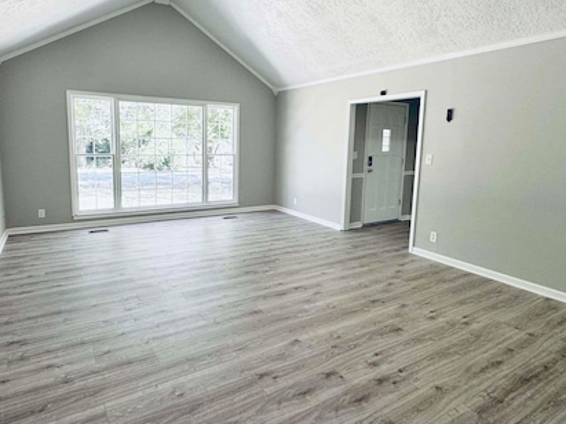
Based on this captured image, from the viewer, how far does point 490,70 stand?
12.5 ft

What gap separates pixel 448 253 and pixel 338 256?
1.29 meters

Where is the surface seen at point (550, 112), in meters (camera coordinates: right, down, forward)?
(2.45, -0.95, 3.44)

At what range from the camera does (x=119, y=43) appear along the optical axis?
519cm

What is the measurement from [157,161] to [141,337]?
3.96m

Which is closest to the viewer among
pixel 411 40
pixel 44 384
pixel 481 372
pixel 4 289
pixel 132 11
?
pixel 44 384

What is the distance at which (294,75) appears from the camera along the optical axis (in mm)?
6102

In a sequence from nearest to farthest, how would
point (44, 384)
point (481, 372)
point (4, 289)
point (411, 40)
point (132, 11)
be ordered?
point (44, 384) → point (481, 372) → point (4, 289) → point (411, 40) → point (132, 11)

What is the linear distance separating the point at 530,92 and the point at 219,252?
3.71 m

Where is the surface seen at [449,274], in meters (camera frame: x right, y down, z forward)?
(1.79, 0.65, 4.12)

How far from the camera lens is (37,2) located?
9.95 ft

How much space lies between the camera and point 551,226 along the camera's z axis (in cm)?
356

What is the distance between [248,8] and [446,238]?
4.00 meters

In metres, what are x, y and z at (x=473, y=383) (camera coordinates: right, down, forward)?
(1.11, 1.00, 2.29)

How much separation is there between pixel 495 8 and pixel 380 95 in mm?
1800

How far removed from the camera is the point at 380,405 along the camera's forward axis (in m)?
2.05

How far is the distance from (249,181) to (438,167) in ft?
11.8

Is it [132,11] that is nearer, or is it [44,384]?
[44,384]

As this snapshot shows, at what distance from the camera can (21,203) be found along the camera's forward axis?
16.1ft

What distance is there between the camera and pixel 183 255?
14.2 feet

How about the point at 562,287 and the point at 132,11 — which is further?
the point at 132,11

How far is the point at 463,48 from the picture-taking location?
3.94 metres

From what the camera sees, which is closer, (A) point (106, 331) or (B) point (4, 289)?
(A) point (106, 331)
